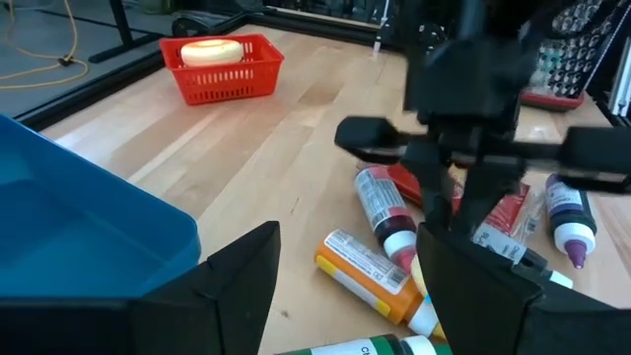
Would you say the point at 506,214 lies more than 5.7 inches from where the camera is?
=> Yes
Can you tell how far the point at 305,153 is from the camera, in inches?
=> 14.8
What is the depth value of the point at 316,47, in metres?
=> 0.653
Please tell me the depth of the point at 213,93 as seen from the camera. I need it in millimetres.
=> 435
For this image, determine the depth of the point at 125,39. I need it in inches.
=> 108.2
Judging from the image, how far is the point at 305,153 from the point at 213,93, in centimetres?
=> 16.6
